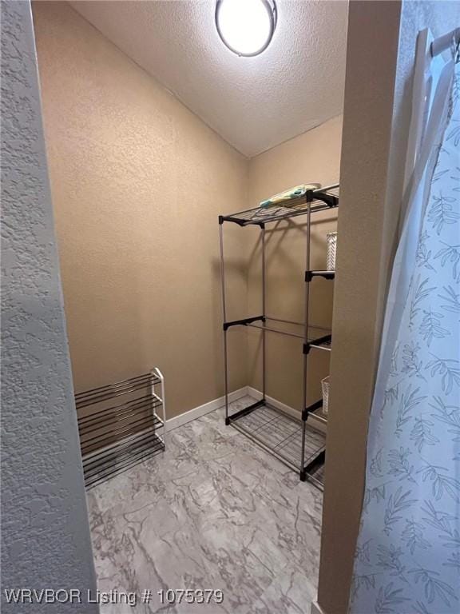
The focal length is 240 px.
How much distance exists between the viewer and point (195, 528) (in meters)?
1.13

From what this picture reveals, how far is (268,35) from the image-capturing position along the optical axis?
3.59ft

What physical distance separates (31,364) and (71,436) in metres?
0.12

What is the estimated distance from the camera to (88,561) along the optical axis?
38 centimetres

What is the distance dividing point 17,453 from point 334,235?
1.39 metres

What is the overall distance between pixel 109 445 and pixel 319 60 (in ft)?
7.85

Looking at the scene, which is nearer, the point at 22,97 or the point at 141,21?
the point at 22,97

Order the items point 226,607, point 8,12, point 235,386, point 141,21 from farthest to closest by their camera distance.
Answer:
1. point 235,386
2. point 141,21
3. point 226,607
4. point 8,12

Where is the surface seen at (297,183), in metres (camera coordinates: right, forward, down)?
(0.47, 1.69, -0.85)

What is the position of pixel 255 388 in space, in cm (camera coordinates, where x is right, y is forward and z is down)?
(23, 223, 74)

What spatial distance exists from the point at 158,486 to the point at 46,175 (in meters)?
1.57

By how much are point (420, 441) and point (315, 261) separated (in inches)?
50.5

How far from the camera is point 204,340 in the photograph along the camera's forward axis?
191cm

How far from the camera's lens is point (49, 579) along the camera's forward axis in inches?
13.3

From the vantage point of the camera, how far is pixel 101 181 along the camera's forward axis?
4.45 feet

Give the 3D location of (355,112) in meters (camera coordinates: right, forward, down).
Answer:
(0.28, 0.55, -0.44)

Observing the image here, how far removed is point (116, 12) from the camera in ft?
3.72

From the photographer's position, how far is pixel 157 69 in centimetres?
138

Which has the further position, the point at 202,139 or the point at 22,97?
the point at 202,139

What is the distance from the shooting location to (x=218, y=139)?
1.79 meters

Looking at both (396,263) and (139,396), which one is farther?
(139,396)

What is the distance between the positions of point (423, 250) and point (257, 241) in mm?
1552

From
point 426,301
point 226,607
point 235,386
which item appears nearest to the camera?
point 426,301
